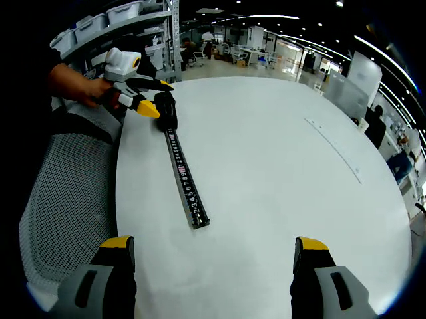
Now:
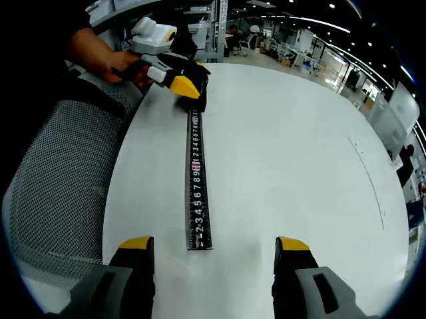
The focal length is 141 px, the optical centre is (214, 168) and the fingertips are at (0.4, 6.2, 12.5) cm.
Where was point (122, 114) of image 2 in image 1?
[110, 140]
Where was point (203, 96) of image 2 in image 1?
[174, 116]
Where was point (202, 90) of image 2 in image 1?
[172, 111]
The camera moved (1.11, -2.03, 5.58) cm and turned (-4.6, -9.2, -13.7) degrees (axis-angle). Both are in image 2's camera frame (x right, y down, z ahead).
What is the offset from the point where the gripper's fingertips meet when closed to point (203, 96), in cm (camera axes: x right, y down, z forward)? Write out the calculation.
Match in image 1: (174, 116)
Lens distortion: small
With the camera's turn undone = (174, 116) rotated by (4.6, 9.2, 13.7) degrees = (211, 99)
Disparity in x = 211 - 203 = 8 px, too small to triangulate
Depth by eye: about 23.7 cm
Right of the camera: about -2.1 cm
Down from the camera: about -13.6 cm
From the fingertips = (right, down, depth) - fingertips = (-2.1, -13.6, 23.7) - (0.4, 6.2, 12.5) = (-2.5, -19.8, 11.2) cm
Between the fingers? no
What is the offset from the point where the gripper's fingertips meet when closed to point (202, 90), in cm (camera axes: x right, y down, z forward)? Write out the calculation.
Match in image 1: (172, 111)
Lens distortion: too large to triangulate
Depth by eye: about 23.3 cm
Right of the camera: about -2.3 cm
Down from the camera: about -14.6 cm
From the fingertips = (right, down, depth) - fingertips = (-2.3, -14.6, 23.3) - (0.4, 6.2, 12.5) = (-2.7, -20.8, 10.8) cm
Between the fingers? no
